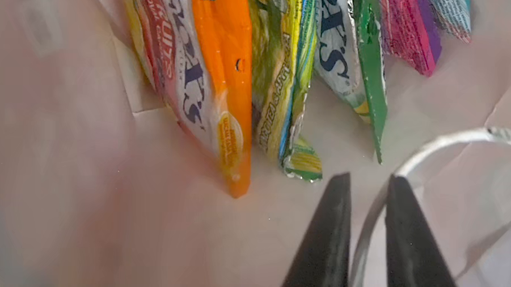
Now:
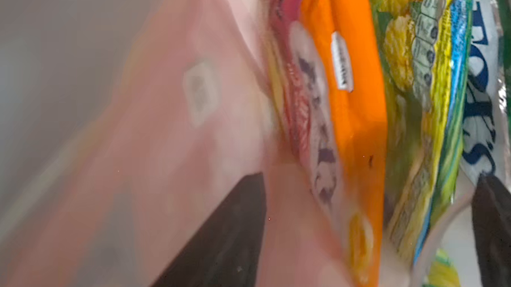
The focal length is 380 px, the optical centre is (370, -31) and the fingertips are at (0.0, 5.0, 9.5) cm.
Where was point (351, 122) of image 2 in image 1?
[216, 30]
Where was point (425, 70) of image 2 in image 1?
out of view
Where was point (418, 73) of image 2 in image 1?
out of view
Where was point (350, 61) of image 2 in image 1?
out of view
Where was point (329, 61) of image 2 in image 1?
out of view
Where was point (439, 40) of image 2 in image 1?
out of view
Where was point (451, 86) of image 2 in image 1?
out of view
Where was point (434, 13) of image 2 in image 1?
out of view
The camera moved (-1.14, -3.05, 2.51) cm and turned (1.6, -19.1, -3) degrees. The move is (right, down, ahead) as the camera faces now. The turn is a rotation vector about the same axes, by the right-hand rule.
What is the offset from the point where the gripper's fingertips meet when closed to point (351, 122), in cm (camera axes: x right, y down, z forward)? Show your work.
In image 1: (216, 30)
Lens distortion: small
With the camera's turn undone = (216, 30) rotated by (-1.6, 19.1, 3) degrees = (347, 32)
Shift in y = 32 - 122 = -90 px
Pixels from centre = 32 - (-31) = 63 px
Depth = (focal length · move down - pixels from centre · move ahead) / shift = (380 · (-3.05) - 63 · 2.51) / (-90) = (-1159 - 158.13) / (-90) = -1317.13 / (-90) = 14.6 cm
Right of the camera ≈ -0.7 cm
Down from the camera ≈ 5.5 cm
From the fingertips = (right, down, depth) - fingertips = (-0.7, 5.5, 14.6) - (0.0, 5.0, 9.5) = (-0.7, 0.5, 5.1) cm
Between the fingers? no
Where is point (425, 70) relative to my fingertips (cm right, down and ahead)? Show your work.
In image 1: out of view, so can't triangulate
Depth ≈ 14.8 cm
Right of the camera ≈ 2.1 cm
Down from the camera ≈ 3.7 cm
From the fingertips = (right, down, depth) - fingertips = (2.1, 3.7, 14.8) - (0.0, 5.0, 9.5) = (2.1, -1.3, 5.3) cm
Between the fingers? no
